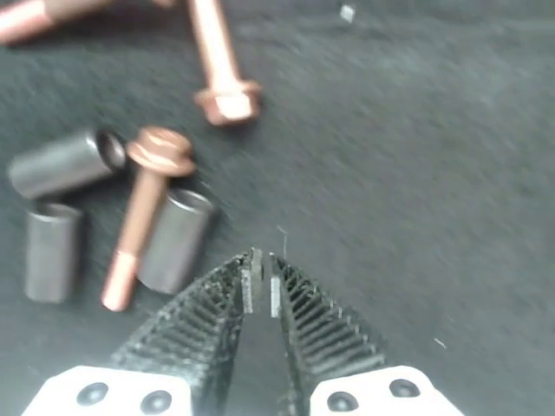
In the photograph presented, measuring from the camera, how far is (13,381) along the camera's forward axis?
0.670 feet

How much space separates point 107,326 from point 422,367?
0.14 m

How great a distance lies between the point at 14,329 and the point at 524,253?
0.23m

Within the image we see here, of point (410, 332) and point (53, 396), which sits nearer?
point (53, 396)

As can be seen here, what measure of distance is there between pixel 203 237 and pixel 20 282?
0.10 m

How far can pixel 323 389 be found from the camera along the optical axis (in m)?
0.07

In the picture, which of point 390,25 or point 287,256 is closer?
point 390,25

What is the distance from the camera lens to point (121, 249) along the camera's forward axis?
163mm

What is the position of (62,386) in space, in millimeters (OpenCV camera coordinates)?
(-39, 34, 73)

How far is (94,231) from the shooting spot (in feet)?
0.57

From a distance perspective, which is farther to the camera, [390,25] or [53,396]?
[390,25]

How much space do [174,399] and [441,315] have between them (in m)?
0.12

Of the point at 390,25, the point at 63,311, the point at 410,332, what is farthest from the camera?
the point at 63,311

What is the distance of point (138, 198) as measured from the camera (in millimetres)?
156

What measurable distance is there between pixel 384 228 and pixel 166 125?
9.3 cm

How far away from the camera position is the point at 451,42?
5.14 inches

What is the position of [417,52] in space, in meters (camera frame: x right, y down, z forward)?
(0.048, -0.050, 0.133)

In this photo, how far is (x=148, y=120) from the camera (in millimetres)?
157

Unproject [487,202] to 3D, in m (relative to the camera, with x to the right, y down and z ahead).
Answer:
(0.076, 0.000, 0.140)

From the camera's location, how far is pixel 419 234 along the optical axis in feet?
0.48

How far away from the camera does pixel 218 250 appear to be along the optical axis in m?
0.17

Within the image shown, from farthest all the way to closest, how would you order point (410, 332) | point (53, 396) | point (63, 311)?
point (63, 311) → point (410, 332) → point (53, 396)

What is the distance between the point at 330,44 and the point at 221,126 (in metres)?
0.05
